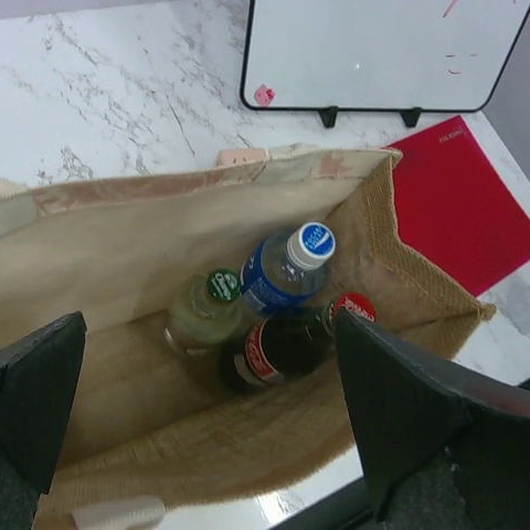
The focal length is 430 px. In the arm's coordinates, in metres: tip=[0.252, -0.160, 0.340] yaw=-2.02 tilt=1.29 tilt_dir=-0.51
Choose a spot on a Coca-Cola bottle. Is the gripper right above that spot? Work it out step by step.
Coca-Cola bottle: at (284, 348)
Where the gripper would land: (145, 408)
Error right in the image ~ 0.091 m
Error up in the image ~ 0.030 m
Image right, in the arm's axes = (cos(yaw), sin(yaw)) = (cos(-2.02), sin(-2.02)) = (-0.434, -0.901)
Image up, in the arm's axes = (-sin(yaw), cos(yaw)) = (0.901, -0.434)
Move = error right * image right + error up * image up = 0.091 * (-0.434, -0.901) + 0.030 * (0.901, -0.434) = (-0.012, -0.095) m
Goal = tip + move = (0.252, -0.160) + (-0.012, -0.095) = (0.240, -0.255) m
Length of the move = sqrt((-0.012)**2 + (-0.095)**2) = 0.096 m
Lined up (within 0.02 m)? 0.096 >= 0.02, so no
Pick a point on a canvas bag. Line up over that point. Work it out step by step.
Canvas bag: at (104, 248)
Where the gripper would land: (145, 408)
Error right in the image ~ -0.047 m
Error up in the image ~ 0.103 m
Image right, in the arm's axes = (cos(yaw), sin(yaw)) = (cos(-2.02), sin(-2.02)) = (-0.434, -0.901)
Image up, in the arm's axes = (-sin(yaw), cos(yaw)) = (0.901, -0.434)
Move = error right * image right + error up * image up = -0.047 * (-0.434, -0.901) + 0.103 * (0.901, -0.434) = (0.113, -0.002) m
Goal = tip + move = (0.252, -0.160) + (0.113, -0.002) = (0.365, -0.162) m
Length of the move = sqrt(0.113**2 + (-0.002)**2) = 0.113 m
Lined up already (within 0.02 m)? 0.113 >= 0.02, so no
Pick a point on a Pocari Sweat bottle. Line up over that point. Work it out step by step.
Pocari Sweat bottle: at (284, 271)
Where the gripper would land: (145, 408)
Error right in the image ~ 0.092 m
Error up in the image ~ 0.090 m
Image right, in the arm's axes = (cos(yaw), sin(yaw)) = (cos(-2.02), sin(-2.02)) = (-0.434, -0.901)
Image up, in the arm's axes = (-sin(yaw), cos(yaw)) = (0.901, -0.434)
Move = error right * image right + error up * image up = 0.092 * (-0.434, -0.901) + 0.090 * (0.901, -0.434) = (0.041, -0.122) m
Goal = tip + move = (0.252, -0.160) + (0.041, -0.122) = (0.293, -0.282) m
Length of the move = sqrt(0.041**2 + (-0.122)**2) = 0.129 m
Lined up already (within 0.02 m)? 0.129 >= 0.02, so no
